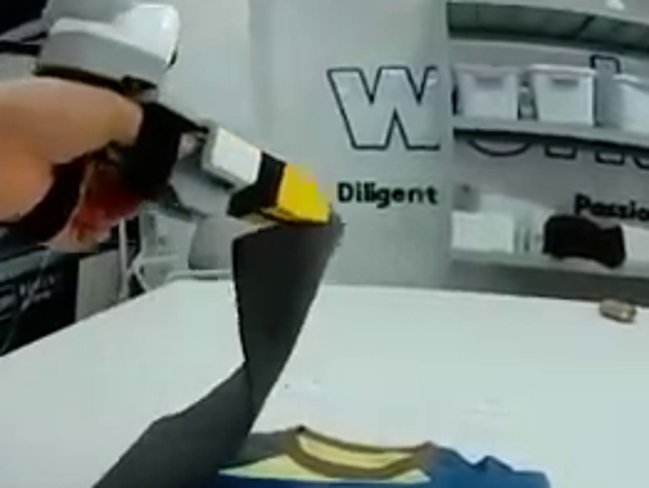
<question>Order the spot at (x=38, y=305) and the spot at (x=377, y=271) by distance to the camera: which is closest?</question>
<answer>the spot at (x=38, y=305)</answer>
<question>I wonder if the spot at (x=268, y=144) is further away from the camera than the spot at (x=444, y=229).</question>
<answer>yep</answer>
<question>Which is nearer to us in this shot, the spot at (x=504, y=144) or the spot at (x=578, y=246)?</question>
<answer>the spot at (x=578, y=246)</answer>
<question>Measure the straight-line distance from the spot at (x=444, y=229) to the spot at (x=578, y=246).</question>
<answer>~0.59 metres</answer>
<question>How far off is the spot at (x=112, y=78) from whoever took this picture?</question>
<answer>~0.27 metres</answer>
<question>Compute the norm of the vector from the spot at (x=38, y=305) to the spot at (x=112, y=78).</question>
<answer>~2.27 metres</answer>
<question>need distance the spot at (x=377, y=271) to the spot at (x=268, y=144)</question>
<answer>~0.90 metres</answer>
